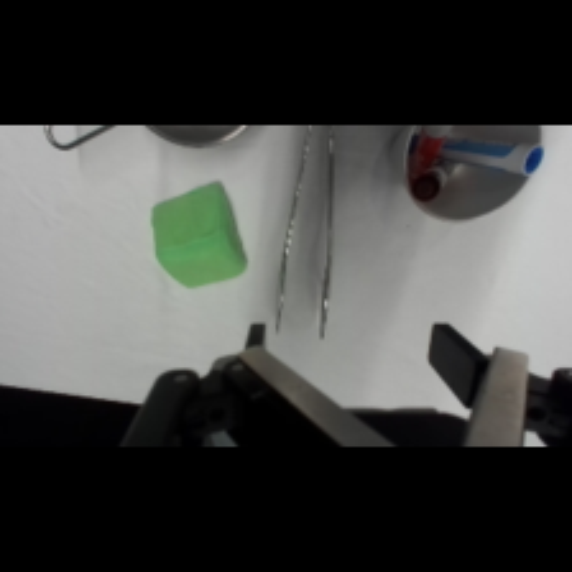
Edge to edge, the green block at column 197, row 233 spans 8.4 cm.
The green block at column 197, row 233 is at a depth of 31.5 cm.
